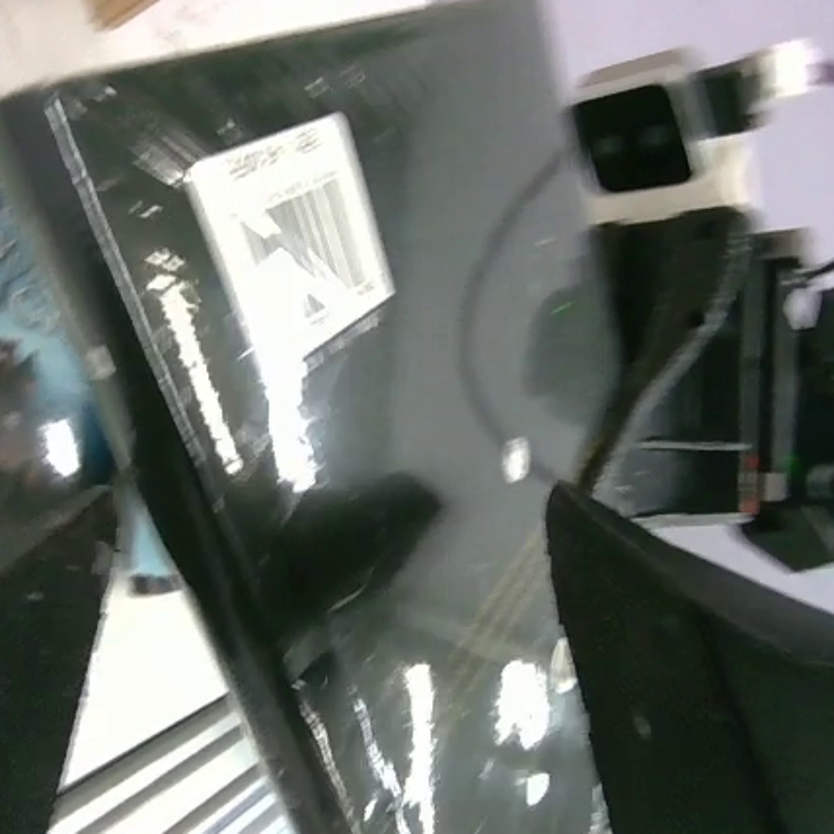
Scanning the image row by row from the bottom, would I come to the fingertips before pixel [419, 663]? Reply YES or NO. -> NO.
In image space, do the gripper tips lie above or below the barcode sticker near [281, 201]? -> Below.
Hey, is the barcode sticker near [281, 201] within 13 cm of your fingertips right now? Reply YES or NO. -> YES.
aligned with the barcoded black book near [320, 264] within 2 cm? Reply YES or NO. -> NO.
